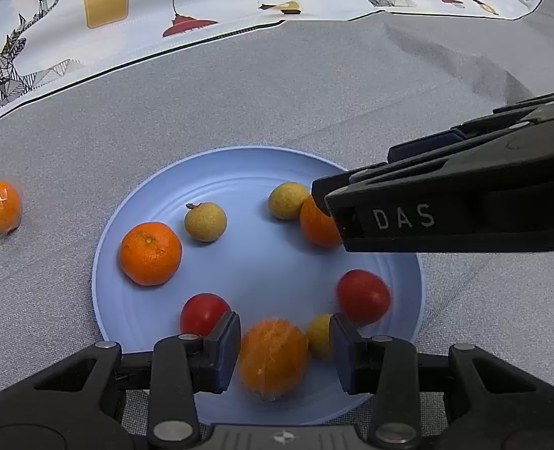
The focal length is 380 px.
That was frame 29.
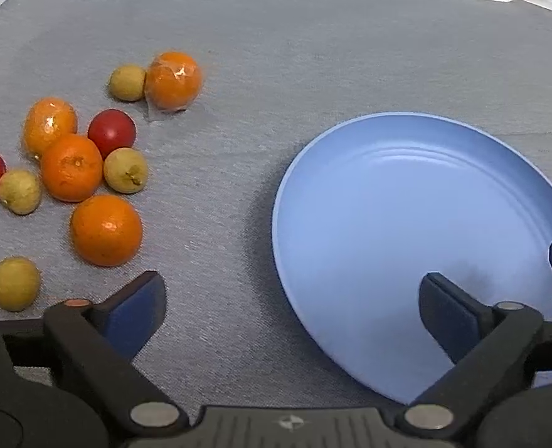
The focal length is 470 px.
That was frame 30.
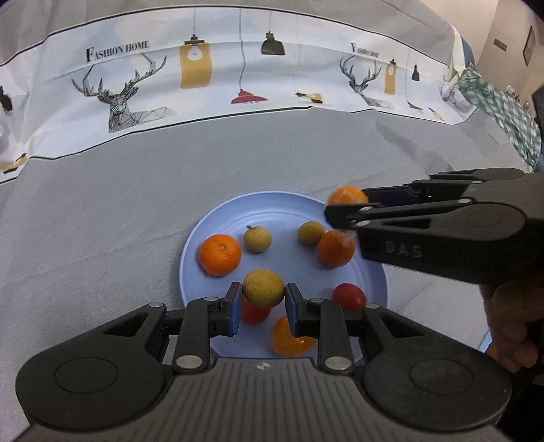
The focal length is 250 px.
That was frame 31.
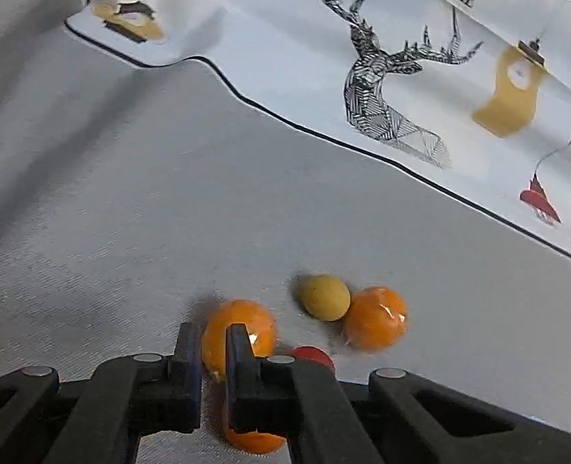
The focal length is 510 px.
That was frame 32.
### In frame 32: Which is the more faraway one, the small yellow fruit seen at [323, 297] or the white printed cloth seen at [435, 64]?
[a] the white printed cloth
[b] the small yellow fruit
a

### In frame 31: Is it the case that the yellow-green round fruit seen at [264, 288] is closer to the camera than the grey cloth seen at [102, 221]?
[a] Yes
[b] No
a

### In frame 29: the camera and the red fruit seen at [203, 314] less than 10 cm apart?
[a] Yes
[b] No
b

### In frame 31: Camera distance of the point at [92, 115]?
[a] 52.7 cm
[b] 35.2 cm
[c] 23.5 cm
b

